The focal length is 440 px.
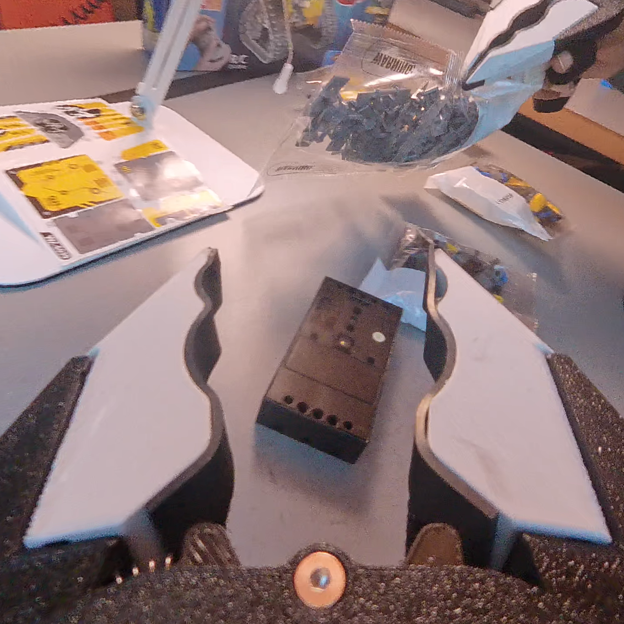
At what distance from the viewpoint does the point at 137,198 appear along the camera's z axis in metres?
0.322

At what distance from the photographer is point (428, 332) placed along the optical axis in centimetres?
11.0

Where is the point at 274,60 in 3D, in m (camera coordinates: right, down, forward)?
(-0.045, -0.320, 0.557)

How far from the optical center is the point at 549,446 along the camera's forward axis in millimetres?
72

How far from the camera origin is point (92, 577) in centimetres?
5.8

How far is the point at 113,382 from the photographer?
0.087 metres

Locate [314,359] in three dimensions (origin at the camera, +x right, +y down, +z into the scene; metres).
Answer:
(0.002, 0.025, 0.243)

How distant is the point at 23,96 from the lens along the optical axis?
0.388m

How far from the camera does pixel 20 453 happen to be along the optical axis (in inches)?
2.92

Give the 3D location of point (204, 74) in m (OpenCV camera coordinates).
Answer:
(-0.123, -0.277, 0.514)

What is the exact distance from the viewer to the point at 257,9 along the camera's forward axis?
1.620 ft

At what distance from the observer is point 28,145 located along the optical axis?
1.062ft
